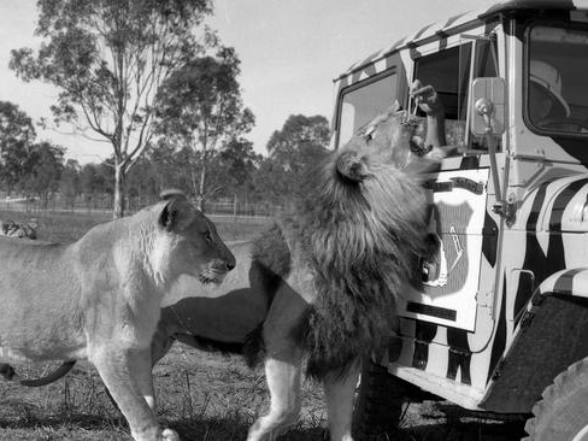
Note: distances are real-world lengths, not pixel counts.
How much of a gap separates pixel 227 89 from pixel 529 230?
118 feet

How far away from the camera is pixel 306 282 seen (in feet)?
13.4

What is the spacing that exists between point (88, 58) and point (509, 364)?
107 ft

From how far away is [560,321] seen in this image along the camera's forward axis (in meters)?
3.11

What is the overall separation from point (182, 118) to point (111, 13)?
669cm

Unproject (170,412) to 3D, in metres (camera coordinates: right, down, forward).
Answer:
(-0.88, 1.38, 5.27)

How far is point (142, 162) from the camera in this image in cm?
5890

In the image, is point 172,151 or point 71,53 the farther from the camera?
point 172,151

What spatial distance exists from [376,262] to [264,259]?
69cm

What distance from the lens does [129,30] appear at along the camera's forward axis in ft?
107

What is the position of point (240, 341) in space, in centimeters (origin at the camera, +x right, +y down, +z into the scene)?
(-31, 70, 427)

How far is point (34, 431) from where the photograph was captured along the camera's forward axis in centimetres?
459

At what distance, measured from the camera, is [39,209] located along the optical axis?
2706 inches

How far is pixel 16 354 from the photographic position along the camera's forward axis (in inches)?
173

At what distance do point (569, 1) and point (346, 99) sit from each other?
2.61 m

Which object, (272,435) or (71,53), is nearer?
(272,435)

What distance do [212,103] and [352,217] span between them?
37155 mm

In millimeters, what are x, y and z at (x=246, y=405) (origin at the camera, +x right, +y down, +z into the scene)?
(-366, 1423, 5677)

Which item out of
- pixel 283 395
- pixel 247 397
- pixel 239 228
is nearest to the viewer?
pixel 283 395

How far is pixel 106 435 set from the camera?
15.1 ft

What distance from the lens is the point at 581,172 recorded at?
3649 mm

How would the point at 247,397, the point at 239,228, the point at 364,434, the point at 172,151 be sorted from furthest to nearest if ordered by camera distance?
the point at 172,151 > the point at 239,228 > the point at 247,397 > the point at 364,434

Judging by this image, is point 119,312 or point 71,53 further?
point 71,53
